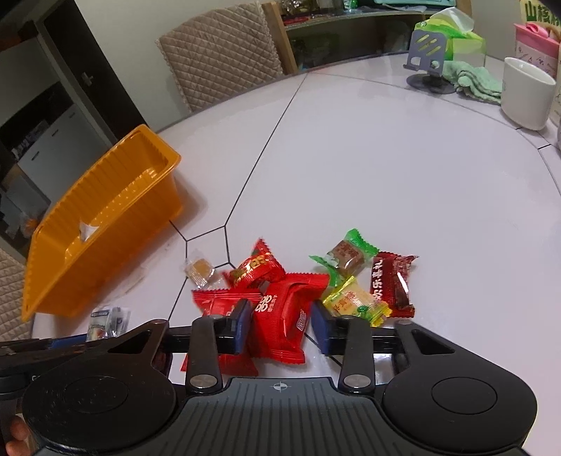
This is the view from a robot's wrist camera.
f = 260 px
The quilted chair seen at (x=217, y=52): how much farther than the green cloth seen at (x=473, y=81) in cm? Answer: 55.6
Work out how far the spot at pixel (x=430, y=321) is from the camera's viewpoint. [cm] Answer: 15.2
At what distance from the camera does the phone stand seen at (x=425, y=52) appear in cm? Answer: 26.9
What is the direct line distance between the green cloth seen at (x=473, y=81) and the phone stand seen at (x=425, y=52) in cm? Answer: 8.5
How far away does the spot at pixel (x=205, y=80) sit from the point where this was shot in cm? Answer: 88.6
Out of the green candy seen at (x=346, y=254) and the red snack packet seen at (x=284, y=315), which one is the farther away? Answer: green candy
Camera distance of the spot at pixel (x=213, y=217) in cm? Answer: 26.9
